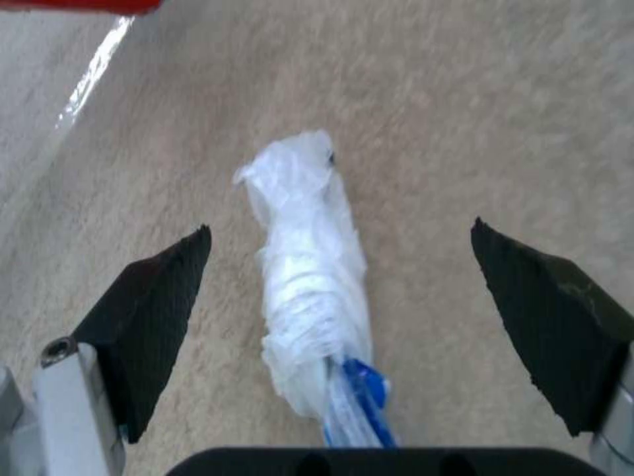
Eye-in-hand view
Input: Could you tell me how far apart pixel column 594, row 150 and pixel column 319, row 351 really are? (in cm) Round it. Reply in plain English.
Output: A straight line from pixel column 594, row 150 to pixel column 319, row 351 would be 18 centimeters long.
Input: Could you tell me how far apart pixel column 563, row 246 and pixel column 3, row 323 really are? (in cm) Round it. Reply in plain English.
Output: A straight line from pixel column 563, row 246 to pixel column 3, row 323 would be 49 centimeters long.
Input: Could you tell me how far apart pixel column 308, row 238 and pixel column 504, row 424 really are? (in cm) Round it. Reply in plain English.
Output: A straight line from pixel column 308, row 238 to pixel column 504, row 424 would be 12 centimeters long.
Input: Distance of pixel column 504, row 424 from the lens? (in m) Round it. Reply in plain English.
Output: Relative to the camera, pixel column 504, row 424 sits at a depth of 0.16 meters.
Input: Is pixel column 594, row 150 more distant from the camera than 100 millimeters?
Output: yes
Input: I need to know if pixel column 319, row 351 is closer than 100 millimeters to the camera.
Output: no
